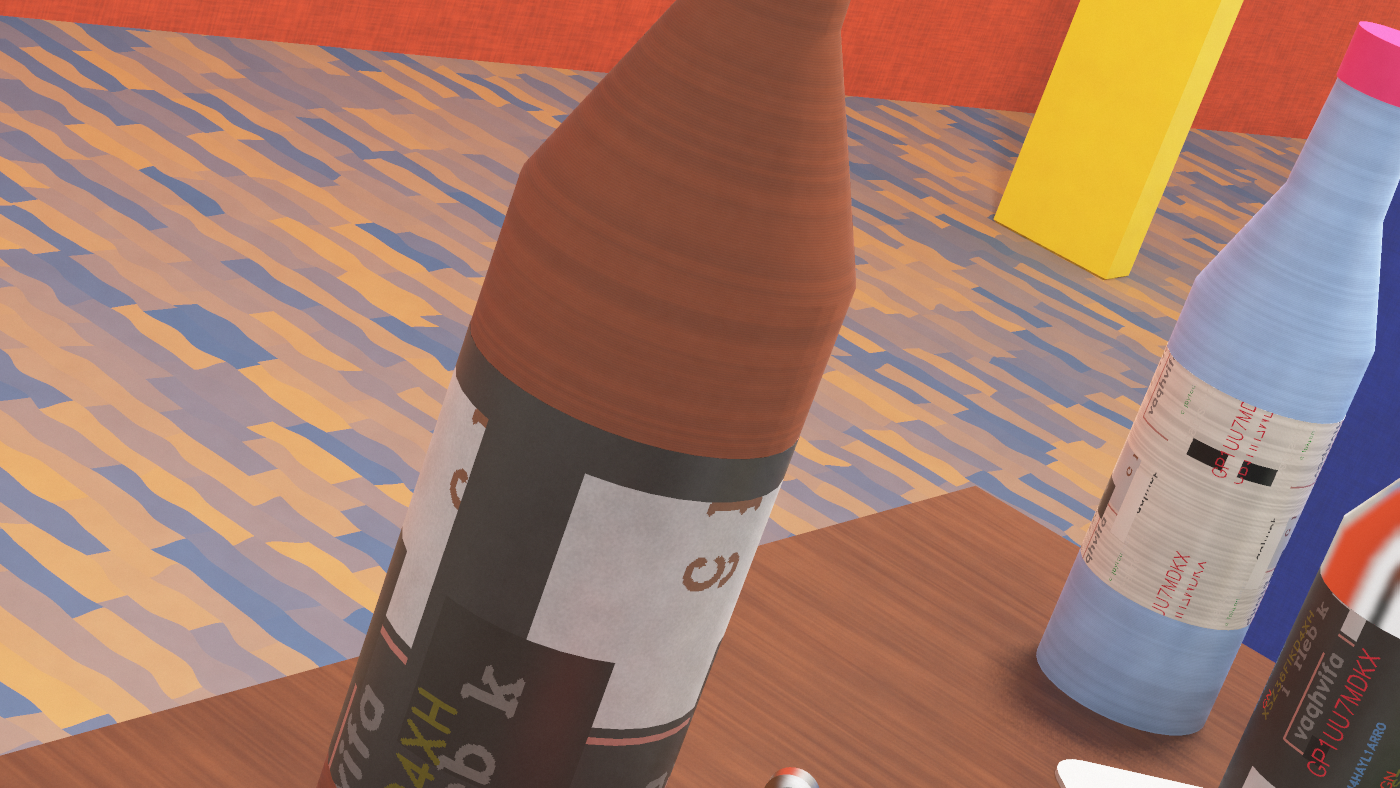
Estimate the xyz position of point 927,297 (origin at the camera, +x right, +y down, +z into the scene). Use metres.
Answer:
(0.292, -0.124, 3.661)

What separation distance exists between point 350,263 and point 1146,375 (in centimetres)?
112.8

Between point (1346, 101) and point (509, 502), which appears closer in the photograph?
point (509, 502)

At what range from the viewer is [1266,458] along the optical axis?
2.897ft

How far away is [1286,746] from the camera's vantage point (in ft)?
2.672

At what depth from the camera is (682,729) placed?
0.638 m

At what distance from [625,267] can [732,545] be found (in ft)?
0.234

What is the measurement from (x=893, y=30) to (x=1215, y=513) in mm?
3652

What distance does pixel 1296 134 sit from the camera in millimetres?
5347

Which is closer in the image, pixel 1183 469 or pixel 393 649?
pixel 393 649

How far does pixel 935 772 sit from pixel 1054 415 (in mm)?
2586

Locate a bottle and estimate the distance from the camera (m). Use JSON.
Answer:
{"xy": [1236, 423], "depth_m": 0.880}

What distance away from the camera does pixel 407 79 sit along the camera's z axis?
12.381 ft

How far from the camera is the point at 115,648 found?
2159 millimetres

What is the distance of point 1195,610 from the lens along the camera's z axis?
0.902 meters

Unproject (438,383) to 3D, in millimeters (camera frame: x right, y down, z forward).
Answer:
(-261, -10, 2851)

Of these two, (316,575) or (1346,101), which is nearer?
(1346,101)

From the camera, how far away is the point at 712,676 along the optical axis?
849 millimetres
